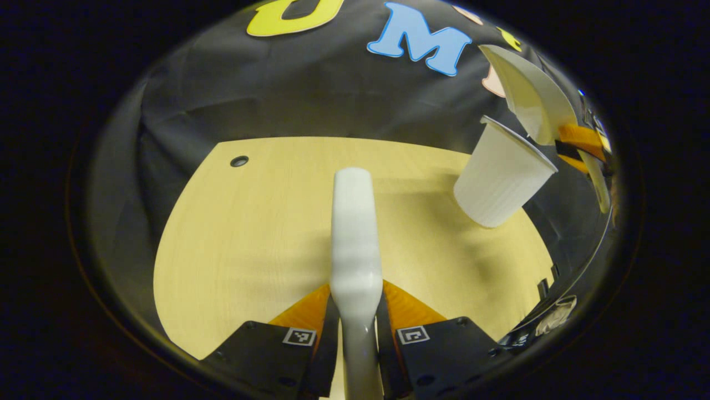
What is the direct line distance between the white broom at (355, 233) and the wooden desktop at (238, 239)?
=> 29.5 cm.
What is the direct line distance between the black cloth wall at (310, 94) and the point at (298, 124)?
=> 12.7 cm.
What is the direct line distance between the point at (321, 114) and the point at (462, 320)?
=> 62.5 cm.
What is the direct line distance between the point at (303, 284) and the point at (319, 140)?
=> 50.0 cm.
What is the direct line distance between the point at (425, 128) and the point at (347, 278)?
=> 68.5 cm.
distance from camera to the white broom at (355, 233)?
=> 12.6 cm.
